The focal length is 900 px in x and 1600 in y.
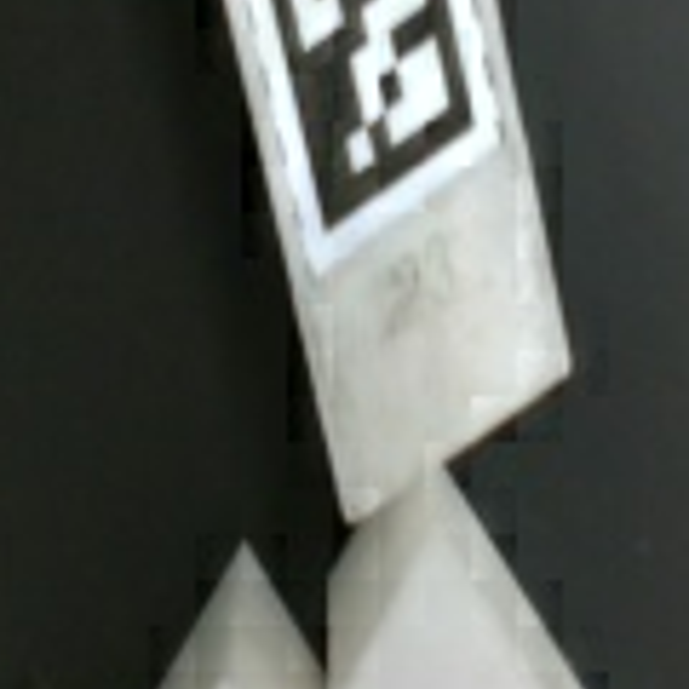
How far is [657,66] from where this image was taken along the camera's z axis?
0.444 ft

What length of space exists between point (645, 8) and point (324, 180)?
0.191 feet

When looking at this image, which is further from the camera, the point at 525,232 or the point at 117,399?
the point at 117,399

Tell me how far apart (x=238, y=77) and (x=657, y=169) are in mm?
64

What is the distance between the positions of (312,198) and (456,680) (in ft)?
0.125

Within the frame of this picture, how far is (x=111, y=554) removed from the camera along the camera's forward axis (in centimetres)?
14.2

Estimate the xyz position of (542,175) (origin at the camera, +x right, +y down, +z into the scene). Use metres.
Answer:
(0.030, -0.015, 0.137)

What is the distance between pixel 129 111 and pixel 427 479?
0.054 m

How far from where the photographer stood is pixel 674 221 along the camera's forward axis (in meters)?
0.138

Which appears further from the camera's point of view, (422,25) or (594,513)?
(594,513)

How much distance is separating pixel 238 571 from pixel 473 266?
1.92 inches

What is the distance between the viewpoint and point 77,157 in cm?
13.5

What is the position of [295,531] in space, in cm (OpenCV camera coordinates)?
(-0.8, 1.6, 14.2)

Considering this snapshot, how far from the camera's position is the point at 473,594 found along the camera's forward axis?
0.112 m

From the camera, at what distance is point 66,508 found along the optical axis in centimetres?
14.1

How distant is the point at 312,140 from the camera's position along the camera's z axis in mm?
106

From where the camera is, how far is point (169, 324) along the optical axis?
13.8 centimetres

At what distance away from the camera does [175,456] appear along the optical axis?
141 millimetres

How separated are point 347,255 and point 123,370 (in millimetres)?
47

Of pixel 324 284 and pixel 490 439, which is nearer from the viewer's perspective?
pixel 324 284

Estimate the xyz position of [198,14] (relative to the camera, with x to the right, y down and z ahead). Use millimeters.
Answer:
(-21, -27, 134)
